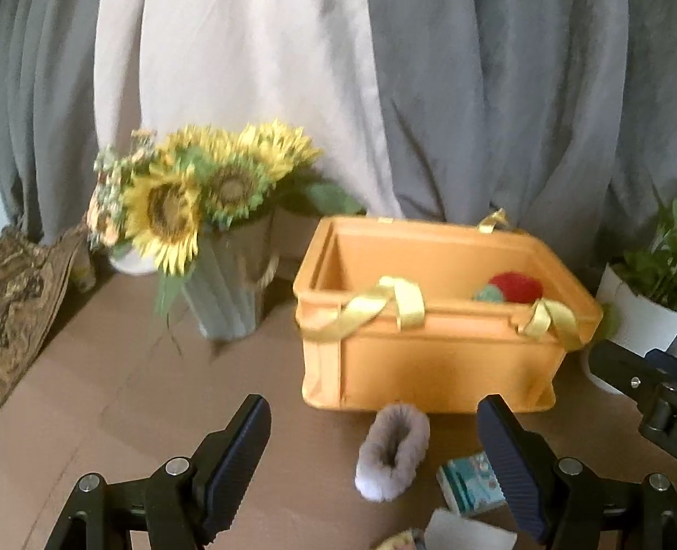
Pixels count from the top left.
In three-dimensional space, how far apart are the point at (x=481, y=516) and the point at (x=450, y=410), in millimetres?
They're about 117 millimetres apart.
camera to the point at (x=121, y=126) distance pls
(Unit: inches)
Maybe 18.1 inches.
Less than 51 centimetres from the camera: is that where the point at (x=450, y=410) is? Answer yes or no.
Yes
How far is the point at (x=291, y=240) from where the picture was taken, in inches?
It's 20.4 inches away.
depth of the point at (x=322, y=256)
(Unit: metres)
It's roughly 0.333 metres from the lens.
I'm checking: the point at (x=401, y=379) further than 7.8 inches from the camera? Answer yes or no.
Yes
